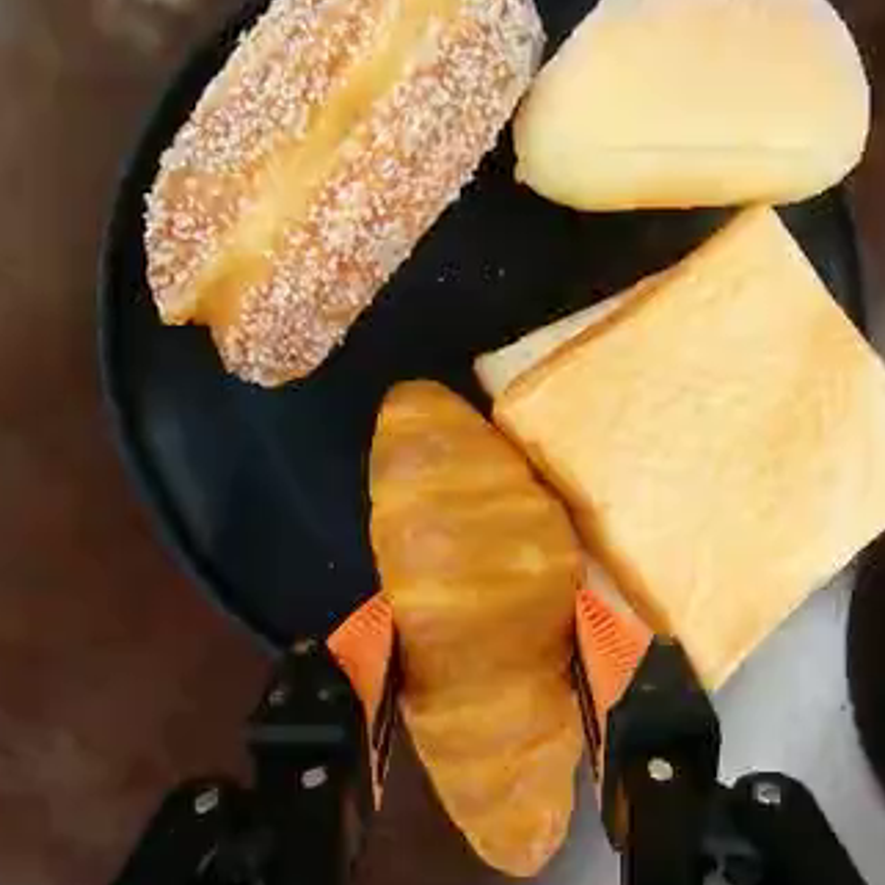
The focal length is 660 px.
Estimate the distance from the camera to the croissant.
16.8 centimetres.
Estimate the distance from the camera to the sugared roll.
15.5 centimetres.
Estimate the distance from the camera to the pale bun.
17.7 centimetres.
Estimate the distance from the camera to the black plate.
19.9 centimetres.
